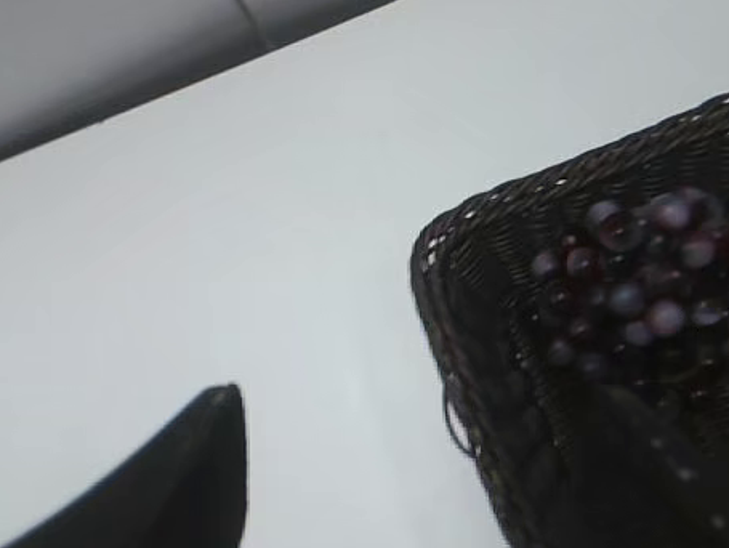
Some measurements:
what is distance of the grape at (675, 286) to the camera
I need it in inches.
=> 15.0 in from the camera.
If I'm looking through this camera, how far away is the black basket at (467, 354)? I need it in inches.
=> 13.8 in.
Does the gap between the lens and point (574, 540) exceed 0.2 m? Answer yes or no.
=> Yes.
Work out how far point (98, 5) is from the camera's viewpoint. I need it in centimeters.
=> 47.6 cm or so.
